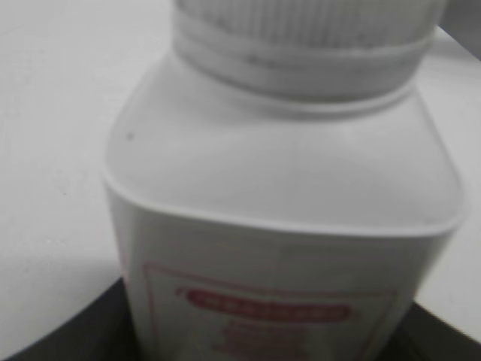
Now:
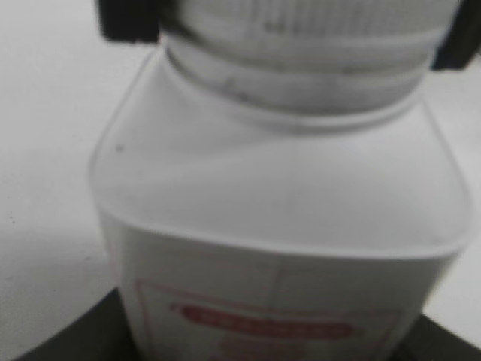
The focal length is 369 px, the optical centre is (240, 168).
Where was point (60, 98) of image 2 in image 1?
[105, 91]
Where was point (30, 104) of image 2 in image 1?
[78, 94]
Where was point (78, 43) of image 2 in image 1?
[119, 44]
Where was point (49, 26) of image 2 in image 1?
[92, 27]
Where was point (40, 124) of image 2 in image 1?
[88, 112]
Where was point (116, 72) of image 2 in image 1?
[155, 71]
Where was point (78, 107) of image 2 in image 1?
[121, 99]
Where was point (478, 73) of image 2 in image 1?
out of view
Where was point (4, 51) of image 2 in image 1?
[52, 47]
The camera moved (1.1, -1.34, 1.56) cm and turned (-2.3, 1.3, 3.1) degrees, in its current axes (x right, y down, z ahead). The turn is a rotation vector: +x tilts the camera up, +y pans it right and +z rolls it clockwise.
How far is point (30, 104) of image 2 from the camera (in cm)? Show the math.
In image 1: (78, 94)
Lens distortion: small
With the camera's turn undone = (78, 94) rotated by (2.3, -1.3, -3.1) degrees = (62, 87)
Parallax in x = 62 − 30 = 32 px
Pixels from centre = 62 − 240 = -178 px
Depth = (focal length × move right − pixels from centre × move ahead) / parallax = (369 × 1.1 − (-178) × 1.56) / 32 = (405.9 − (-277.68)) / 32 = 683.58 / 32 = 21.4 cm
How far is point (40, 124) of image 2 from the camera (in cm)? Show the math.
In image 1: (88, 112)
Lens distortion: small
With the camera's turn undone = (88, 112) rotated by (2.3, -1.3, -3.1) degrees = (74, 105)
Parallax in x = 74 − 40 = 34 px
Pixels from centre = 74 − 240 = -166 px
Depth = (focal length × move right − pixels from centre × move ahead) / parallax = (369 × 1.1 − (-166) × 1.56) / 34 = (405.9 − (-258.96)) / 34 = 664.86 / 34 = 19.6 cm
